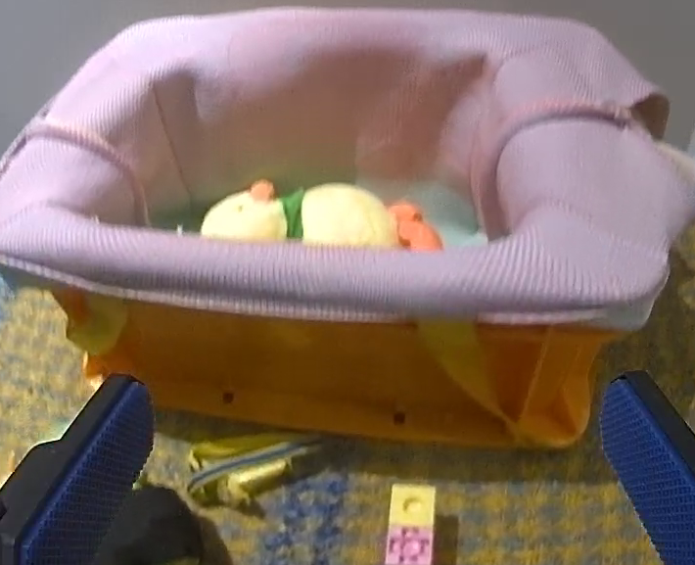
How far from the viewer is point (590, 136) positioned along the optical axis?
0.802 ft

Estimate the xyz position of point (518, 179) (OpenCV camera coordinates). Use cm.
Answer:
(7.1, -4.2, 24.0)

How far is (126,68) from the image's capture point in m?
0.305

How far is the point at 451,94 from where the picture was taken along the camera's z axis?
1.085 feet

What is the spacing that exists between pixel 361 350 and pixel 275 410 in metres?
0.070

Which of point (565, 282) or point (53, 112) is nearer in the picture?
point (565, 282)

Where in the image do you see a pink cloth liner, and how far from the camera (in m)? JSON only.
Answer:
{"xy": [347, 284], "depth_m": 0.204}

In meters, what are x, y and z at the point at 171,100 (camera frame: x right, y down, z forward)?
(-0.102, -0.102, 0.324)

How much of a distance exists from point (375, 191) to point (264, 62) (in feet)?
0.348

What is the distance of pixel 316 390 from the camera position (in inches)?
12.03

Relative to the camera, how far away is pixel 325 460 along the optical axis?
306mm

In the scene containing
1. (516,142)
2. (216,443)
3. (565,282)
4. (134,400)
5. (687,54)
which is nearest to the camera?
(134,400)

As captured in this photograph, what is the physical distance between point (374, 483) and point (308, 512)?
36mm

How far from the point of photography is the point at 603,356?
32.9cm

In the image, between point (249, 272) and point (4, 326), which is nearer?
point (249, 272)

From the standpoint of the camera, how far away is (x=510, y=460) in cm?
29.8

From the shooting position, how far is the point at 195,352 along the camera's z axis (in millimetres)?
286

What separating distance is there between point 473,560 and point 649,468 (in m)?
0.207
